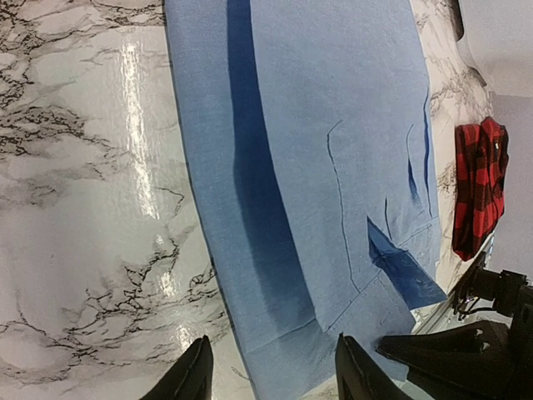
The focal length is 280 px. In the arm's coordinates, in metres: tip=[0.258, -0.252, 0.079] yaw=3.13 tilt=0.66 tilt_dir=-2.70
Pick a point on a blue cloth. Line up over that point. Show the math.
Blue cloth: pixel (308, 139)
Spot straight below the gripper: (202, 285)
Gap right in the picture ≈ 0.067 m
Gap up in the picture ≈ 0.080 m
Picture right, in the arm's axes = (cos(yaw), sin(yaw)) = (cos(3.13), sin(3.13)) = (-1.000, 0.012)
Picture up, in the arm's axes = (-sin(yaw), cos(yaw)) = (-0.012, -1.000)
Move = gap right × picture right + gap up × picture up = 0.067 × (-1.000, 0.012) + 0.080 × (-0.012, -1.000) = (-0.068, -0.079) m
Target = tip + move = (0.258, -0.252) + (-0.068, -0.079) = (0.190, -0.331) m
Distance to move = √((-0.068)² + (-0.079)²) = 0.104 m
Already lined up (within 0.02 m)? 0.104 ≥ 0.02, so no
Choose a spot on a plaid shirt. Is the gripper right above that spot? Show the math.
Plaid shirt: pixel (480, 143)
Spot straight below the gripper: (202, 285)
Gap right in the picture ≈ 0.420 m
Gap up in the picture ≈ 0.102 m
Picture right, in the arm's axes = (cos(yaw), sin(yaw)) = (cos(3.13), sin(3.13)) = (-1.000, 0.012)
Picture up, in the arm's axes = (-sin(yaw), cos(yaw)) = (-0.012, -1.000)
Move = gap right × picture right + gap up × picture up = 0.420 × (-1.000, 0.012) + 0.102 × (-0.012, -1.000) = (-0.421, -0.097) m
Target = tip + move = (0.258, -0.252) + (-0.421, -0.097) = (-0.163, -0.349) m
Distance to move = √((-0.421)² + (-0.097)²) = 0.432 m
Lined up (within 0.02 m)? 0.432 ≥ 0.02, so no
